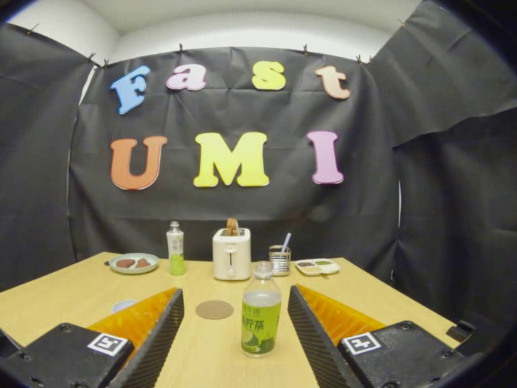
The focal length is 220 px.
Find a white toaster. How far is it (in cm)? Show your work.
Location: (230, 244)
Endpoints: (213, 254), (250, 254)
Size in pixels = 250 − 213 = 37 px
Actual size ≈ 11.7 cm
Distance from the camera = focal length × actual size / size in pixels = 220 × 11.7 / 37 = 69.6 cm
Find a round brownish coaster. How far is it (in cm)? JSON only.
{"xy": [215, 309], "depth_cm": 45.9}
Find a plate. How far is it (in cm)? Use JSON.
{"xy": [149, 257], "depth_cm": 81.8}
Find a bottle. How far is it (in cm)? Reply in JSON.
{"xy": [260, 309], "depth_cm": 26.8}
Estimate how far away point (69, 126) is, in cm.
89.8
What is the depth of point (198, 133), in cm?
98.9
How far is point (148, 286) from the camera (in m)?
0.565
